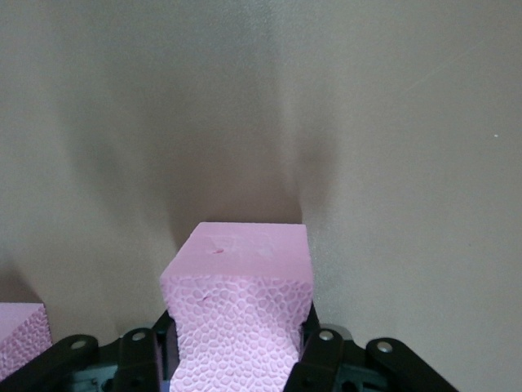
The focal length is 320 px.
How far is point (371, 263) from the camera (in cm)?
19.2
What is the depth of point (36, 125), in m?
0.17
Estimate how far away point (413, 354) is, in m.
0.10
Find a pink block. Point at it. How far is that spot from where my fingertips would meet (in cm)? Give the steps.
Where the fingertips would meet: at (243, 319), depth ≈ 16.4 cm
Pink block: at (238, 282), depth ≈ 11.9 cm
Forward = object depth - fingertip depth = 11.9 - 16.4 = -4.5 cm
Right of the fingertips ≈ 0.1 cm
Down from the fingertips ≈ -3.1 cm
Straight-line distance = √(forward² + right² + down²) = √((-4.5)² + 0.1² + (-3.1)²) = 5.5 cm
